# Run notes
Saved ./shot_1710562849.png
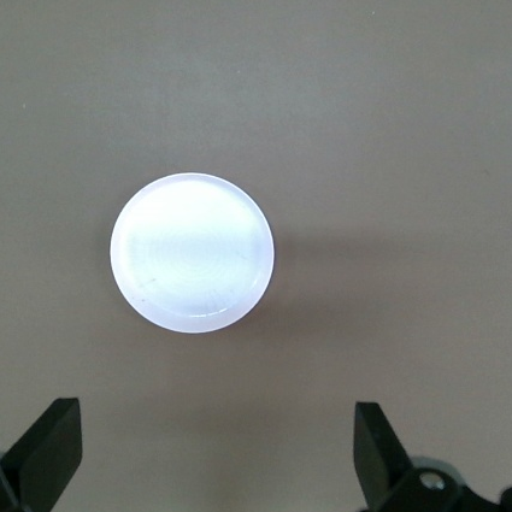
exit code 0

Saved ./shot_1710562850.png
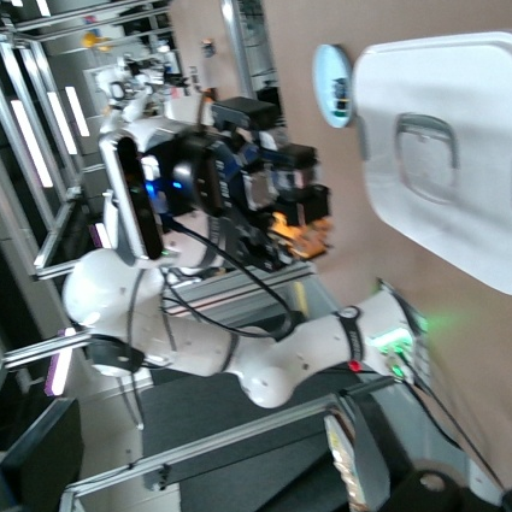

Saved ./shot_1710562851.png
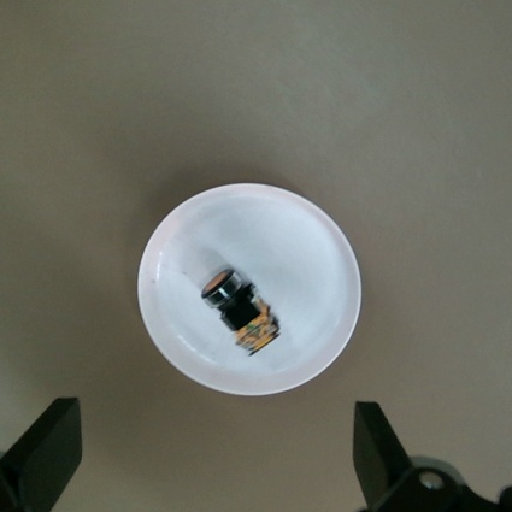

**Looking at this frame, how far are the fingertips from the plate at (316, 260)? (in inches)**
9.2

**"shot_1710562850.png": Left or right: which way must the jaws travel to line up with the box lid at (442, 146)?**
right

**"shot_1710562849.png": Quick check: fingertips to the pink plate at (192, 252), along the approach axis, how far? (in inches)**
14.9

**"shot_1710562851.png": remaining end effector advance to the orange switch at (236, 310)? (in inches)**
8.2

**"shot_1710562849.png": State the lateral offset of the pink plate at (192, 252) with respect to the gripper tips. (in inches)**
left 2.2

